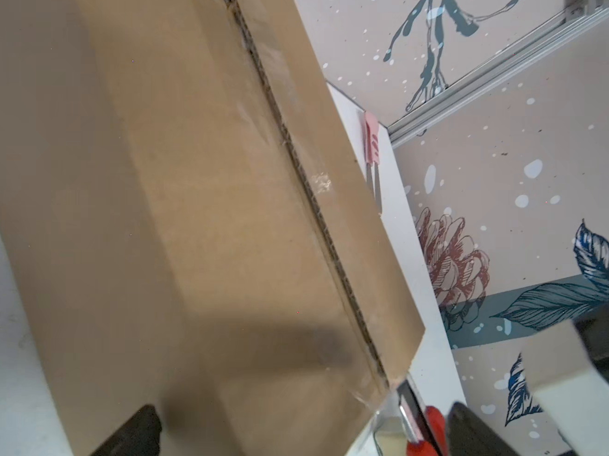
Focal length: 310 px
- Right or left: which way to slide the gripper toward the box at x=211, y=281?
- Left
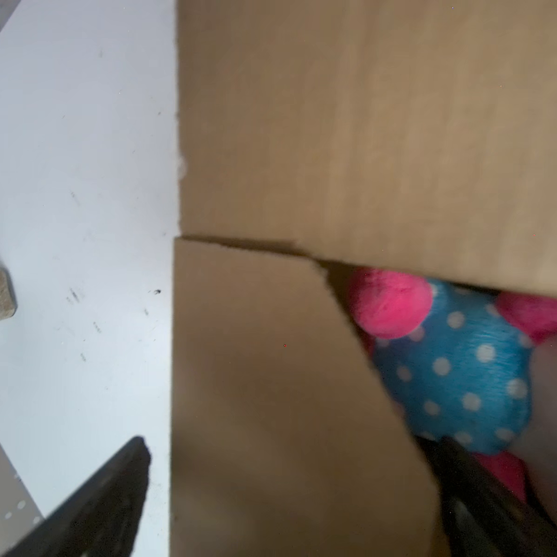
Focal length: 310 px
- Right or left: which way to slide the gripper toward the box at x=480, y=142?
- Right
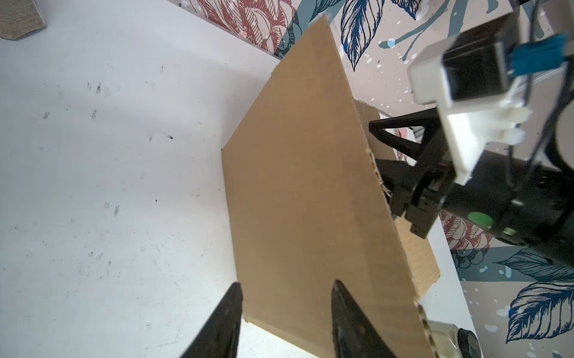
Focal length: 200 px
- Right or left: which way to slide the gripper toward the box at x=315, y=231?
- Right
